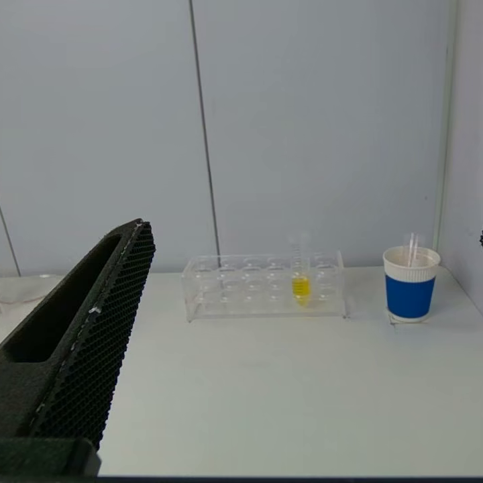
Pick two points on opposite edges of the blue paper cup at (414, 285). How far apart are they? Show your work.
True size ≈ 6.4 cm
Opposite edges: (386, 285), (434, 285)
Apparent size = 434 - 386 = 48 px
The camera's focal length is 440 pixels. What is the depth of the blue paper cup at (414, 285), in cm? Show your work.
Depth = focal length * true size / apparent size = 440 * 6.4 / 48 = 58.7 cm
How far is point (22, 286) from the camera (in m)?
0.793
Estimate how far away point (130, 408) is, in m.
0.483
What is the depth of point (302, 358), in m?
0.552
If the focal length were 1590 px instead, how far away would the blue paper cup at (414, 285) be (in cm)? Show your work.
Depth = focal length * true size / apparent size = 1590 * 6.4 / 48 = 212.0 cm
